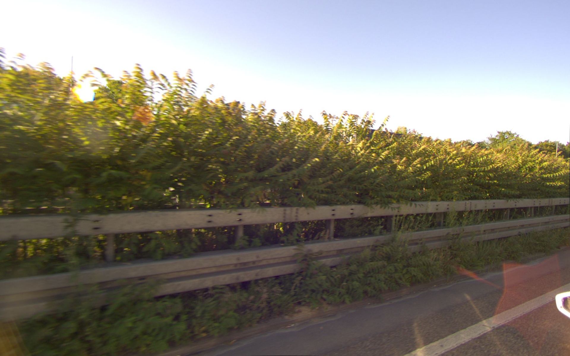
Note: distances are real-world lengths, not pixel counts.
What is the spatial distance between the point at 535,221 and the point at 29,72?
9179 mm

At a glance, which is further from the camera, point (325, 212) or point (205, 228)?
point (325, 212)

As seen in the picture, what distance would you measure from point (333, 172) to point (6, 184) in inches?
139

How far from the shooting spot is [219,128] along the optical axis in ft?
11.1

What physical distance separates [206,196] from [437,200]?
422cm

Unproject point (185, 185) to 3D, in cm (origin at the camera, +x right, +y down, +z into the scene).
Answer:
(-106, 6, 306)

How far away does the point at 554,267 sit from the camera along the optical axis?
538cm

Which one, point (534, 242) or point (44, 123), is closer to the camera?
point (44, 123)

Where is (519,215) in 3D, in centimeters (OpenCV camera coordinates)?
(627, 92, 788)

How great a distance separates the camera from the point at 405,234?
13.4 feet

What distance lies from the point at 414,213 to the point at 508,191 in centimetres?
277

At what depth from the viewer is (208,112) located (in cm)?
351

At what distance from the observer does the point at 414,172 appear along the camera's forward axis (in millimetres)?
4928

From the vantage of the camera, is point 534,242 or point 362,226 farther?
point 534,242

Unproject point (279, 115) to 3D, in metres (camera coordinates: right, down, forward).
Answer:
(-0.15, -1.14, 5.33)

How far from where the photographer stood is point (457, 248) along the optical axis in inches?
193

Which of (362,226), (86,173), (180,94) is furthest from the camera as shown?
(362,226)

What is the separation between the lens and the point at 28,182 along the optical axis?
239cm

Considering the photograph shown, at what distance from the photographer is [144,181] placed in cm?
284

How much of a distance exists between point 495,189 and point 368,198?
3.79 meters

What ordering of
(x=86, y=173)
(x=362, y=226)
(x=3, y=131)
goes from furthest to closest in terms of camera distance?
(x=362, y=226) → (x=86, y=173) → (x=3, y=131)

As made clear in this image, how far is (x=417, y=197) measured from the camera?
517cm

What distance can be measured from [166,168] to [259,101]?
6.59ft
